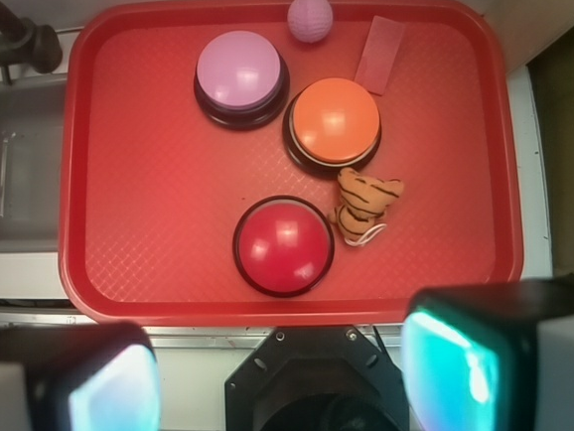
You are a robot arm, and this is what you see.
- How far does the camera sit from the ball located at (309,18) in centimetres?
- 28.9 centimeters
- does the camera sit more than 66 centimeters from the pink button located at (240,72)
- no
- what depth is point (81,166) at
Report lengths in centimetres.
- 30.9 centimeters
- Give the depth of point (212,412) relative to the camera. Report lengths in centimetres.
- 30.3 centimeters
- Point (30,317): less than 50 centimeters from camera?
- yes
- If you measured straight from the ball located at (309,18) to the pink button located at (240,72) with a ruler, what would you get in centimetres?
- 7.9 centimeters
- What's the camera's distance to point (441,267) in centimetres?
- 30.9 centimeters
